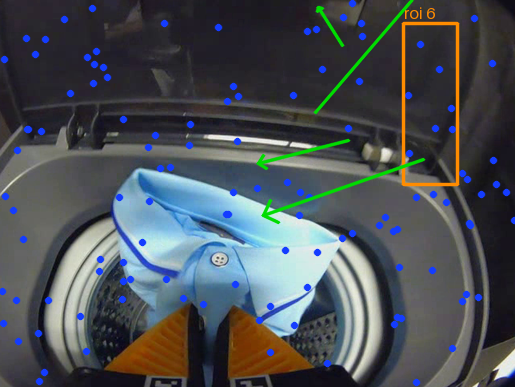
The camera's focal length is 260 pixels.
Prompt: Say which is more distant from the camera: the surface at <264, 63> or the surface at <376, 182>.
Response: The surface at <376, 182>

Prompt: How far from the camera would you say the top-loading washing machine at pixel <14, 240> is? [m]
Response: 0.126 m

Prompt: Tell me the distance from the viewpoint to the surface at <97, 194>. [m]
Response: 0.183 m

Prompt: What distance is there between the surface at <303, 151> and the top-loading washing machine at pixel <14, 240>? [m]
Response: 0.233 m

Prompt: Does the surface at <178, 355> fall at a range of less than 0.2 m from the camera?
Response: Yes

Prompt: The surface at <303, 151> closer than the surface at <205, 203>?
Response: No

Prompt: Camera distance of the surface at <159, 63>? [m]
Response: 0.140 m

